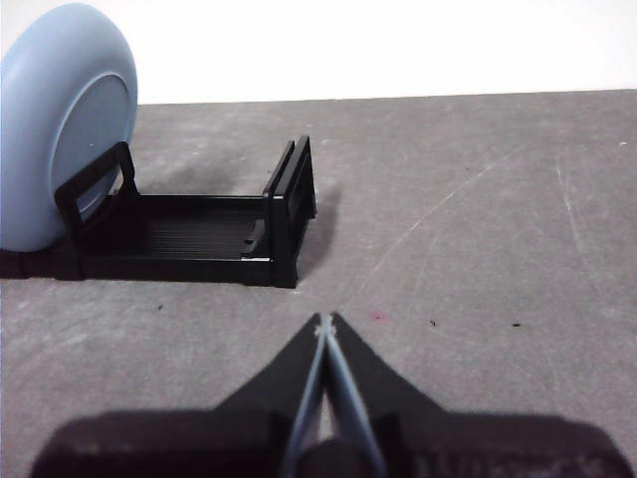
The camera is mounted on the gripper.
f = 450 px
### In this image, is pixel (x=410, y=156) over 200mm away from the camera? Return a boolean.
True

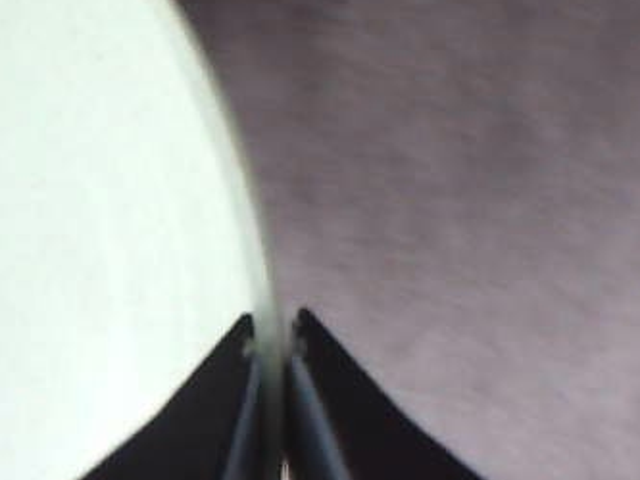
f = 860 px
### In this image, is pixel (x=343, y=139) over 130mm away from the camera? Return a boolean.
True

